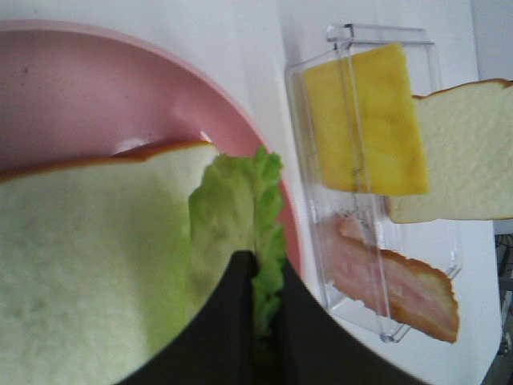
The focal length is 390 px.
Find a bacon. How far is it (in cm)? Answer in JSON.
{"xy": [422, 302], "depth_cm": 22.0}
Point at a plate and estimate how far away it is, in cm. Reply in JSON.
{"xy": [88, 91], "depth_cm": 15.8}
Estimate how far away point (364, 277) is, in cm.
25.0
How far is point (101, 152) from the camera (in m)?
0.166
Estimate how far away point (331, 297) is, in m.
0.287
